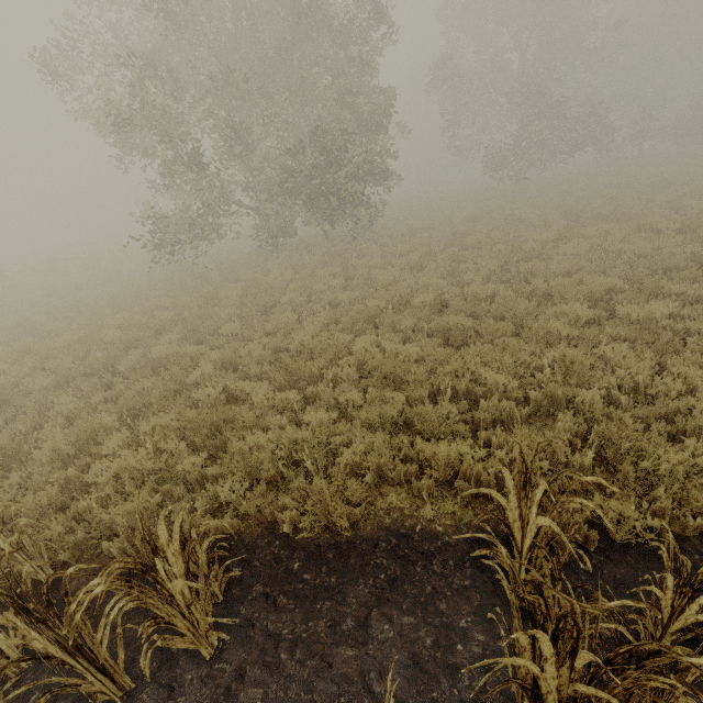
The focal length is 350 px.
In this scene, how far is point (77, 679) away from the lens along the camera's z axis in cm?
283

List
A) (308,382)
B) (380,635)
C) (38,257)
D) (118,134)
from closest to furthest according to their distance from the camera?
(380,635)
(308,382)
(118,134)
(38,257)

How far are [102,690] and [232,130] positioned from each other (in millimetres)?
17371

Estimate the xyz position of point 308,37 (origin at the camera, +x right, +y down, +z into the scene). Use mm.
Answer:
(-1803, -13034, 14609)

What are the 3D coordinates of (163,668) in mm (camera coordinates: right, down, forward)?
(-1731, 2912, 3230)

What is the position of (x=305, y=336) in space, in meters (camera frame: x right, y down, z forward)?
(-1.05, -0.34, 8.12)

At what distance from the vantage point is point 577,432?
4715 millimetres

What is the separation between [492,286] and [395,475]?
22.7 feet

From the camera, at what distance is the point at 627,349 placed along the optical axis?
574 cm

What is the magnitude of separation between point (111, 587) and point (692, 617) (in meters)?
3.88

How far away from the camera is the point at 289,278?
14383 mm

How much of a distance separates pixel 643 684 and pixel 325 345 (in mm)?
6694

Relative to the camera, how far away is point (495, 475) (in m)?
4.26

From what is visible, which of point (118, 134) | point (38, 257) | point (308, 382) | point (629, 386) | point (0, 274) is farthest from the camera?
point (38, 257)

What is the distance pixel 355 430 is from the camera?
514 centimetres

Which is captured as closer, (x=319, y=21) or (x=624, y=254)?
(x=624, y=254)

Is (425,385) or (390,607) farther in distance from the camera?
(425,385)

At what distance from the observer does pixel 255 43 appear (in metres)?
14.9

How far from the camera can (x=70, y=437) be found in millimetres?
5883

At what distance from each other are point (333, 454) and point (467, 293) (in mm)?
6539

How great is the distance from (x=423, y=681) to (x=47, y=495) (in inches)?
203

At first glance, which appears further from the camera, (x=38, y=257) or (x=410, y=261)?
(x=38, y=257)

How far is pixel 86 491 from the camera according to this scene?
5488 mm
